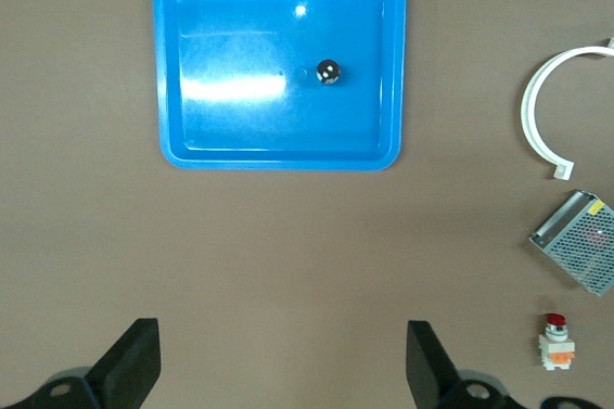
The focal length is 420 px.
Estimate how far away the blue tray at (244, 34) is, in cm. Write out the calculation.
True size: about 33.1 cm
Edges: (157, 68), (403, 68)
Size in pixels = 403 - 157 = 246 px
Depth = focal length * true size / size in pixels = 420 * 33.1 / 246 = 56.5 cm
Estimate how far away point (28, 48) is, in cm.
59.7
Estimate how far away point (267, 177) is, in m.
0.61
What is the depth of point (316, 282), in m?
0.64
